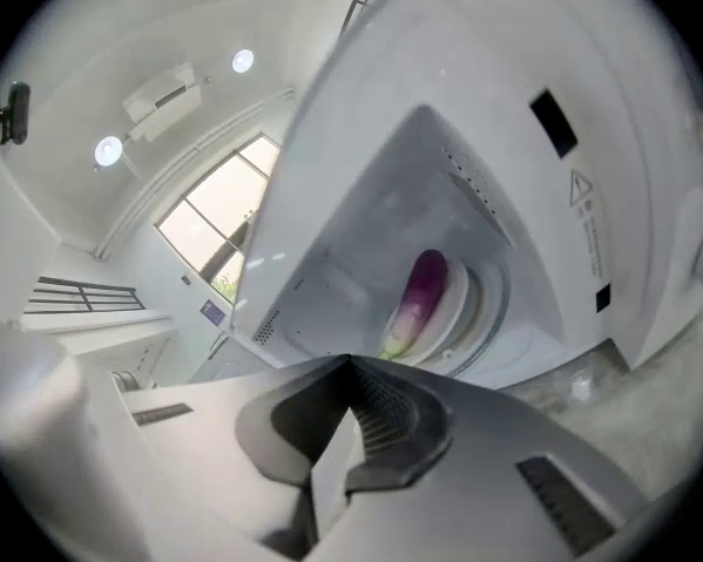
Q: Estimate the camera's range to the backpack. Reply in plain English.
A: This photo doesn't show any backpack.
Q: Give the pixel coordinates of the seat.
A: I don't see any seat in this image.
